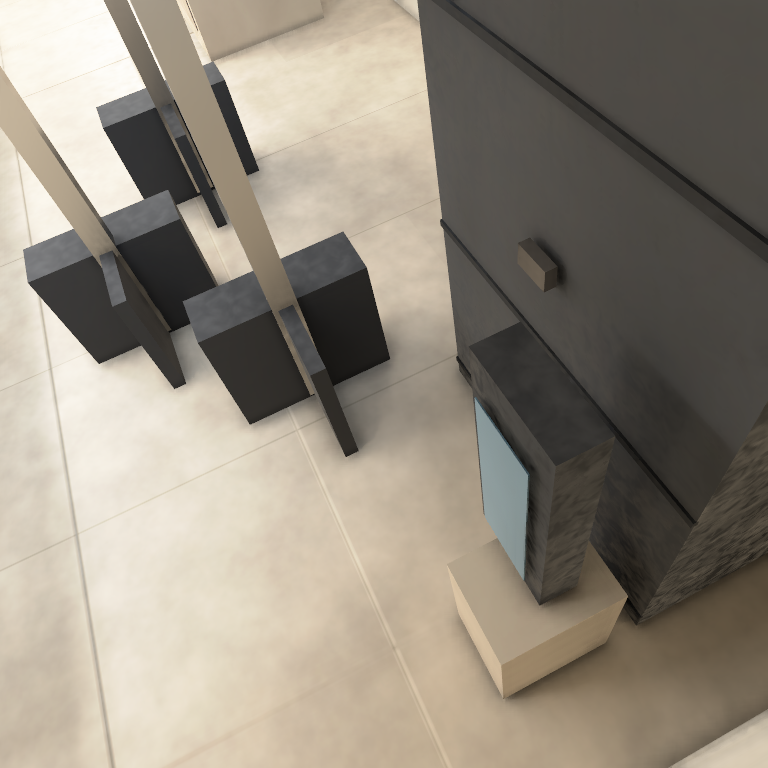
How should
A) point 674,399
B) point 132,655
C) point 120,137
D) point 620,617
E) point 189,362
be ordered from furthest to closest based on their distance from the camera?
point 120,137
point 189,362
point 132,655
point 620,617
point 674,399

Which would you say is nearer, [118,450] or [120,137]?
[118,450]

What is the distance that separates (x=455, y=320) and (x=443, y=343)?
0.242 m

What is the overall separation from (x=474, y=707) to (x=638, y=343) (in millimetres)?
815

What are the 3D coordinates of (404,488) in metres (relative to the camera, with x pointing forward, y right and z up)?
(1.518, 0.049, -0.248)

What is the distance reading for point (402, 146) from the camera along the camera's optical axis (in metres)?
2.293

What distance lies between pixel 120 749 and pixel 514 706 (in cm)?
79.2

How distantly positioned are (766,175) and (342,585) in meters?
1.160

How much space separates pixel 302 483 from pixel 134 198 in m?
1.434

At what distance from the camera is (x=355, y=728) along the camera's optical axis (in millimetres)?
1241

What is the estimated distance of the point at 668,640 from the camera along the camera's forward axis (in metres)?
1.240

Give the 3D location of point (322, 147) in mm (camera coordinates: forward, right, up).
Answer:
(2370, -228, 877)

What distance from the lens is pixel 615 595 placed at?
1.018 metres

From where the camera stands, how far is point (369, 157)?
228.8 cm

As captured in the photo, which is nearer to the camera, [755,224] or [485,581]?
[755,224]

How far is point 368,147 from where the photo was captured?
7.623 ft

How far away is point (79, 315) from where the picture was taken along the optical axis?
176.8 centimetres

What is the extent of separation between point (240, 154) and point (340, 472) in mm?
1315

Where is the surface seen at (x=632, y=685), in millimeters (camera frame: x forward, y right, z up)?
(1206, 469, -569)

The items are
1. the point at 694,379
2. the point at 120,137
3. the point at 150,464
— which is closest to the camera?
the point at 694,379

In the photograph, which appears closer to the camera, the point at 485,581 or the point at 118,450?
the point at 485,581

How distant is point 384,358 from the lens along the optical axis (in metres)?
1.735

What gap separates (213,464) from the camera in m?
1.645
